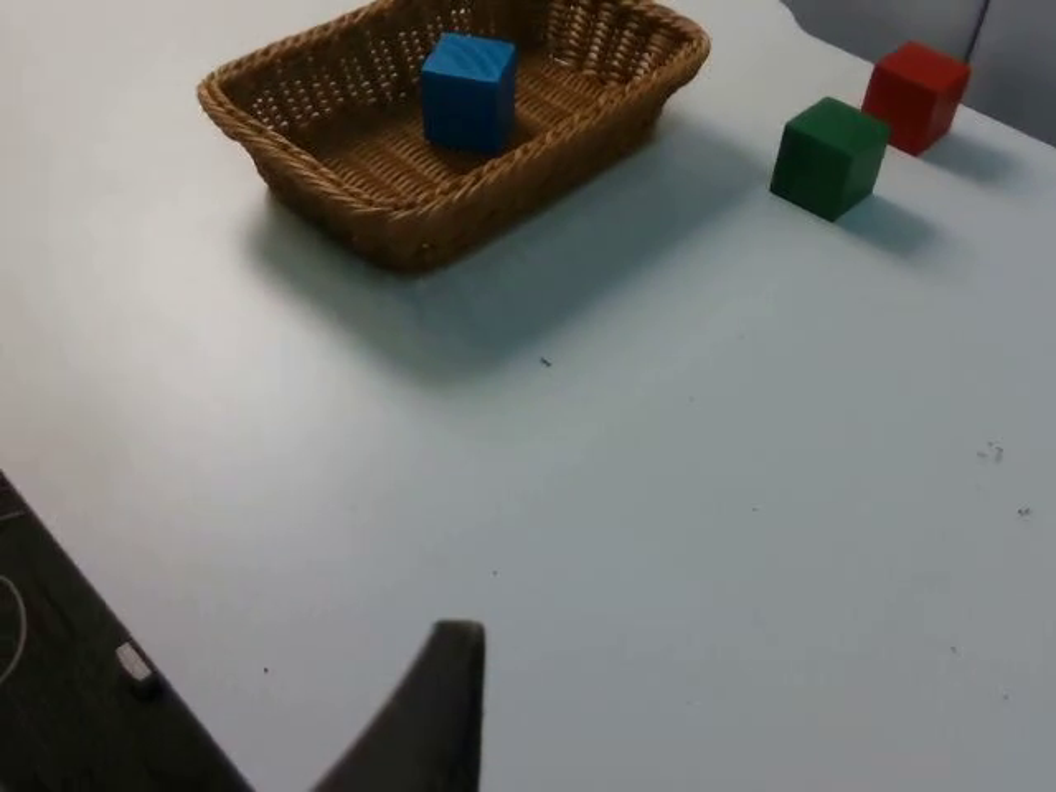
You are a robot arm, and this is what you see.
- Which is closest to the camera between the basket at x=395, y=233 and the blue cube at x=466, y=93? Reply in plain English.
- Weighing the basket at x=395, y=233 against the blue cube at x=466, y=93 for camera distance, the nearer is the basket.
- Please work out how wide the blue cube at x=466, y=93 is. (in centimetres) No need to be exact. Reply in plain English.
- For the blue cube at x=466, y=93, the width is 6 centimetres.
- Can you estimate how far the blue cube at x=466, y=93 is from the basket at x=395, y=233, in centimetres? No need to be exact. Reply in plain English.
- Going straight from the basket at x=395, y=233 to the blue cube at x=466, y=93 covers 14 centimetres.
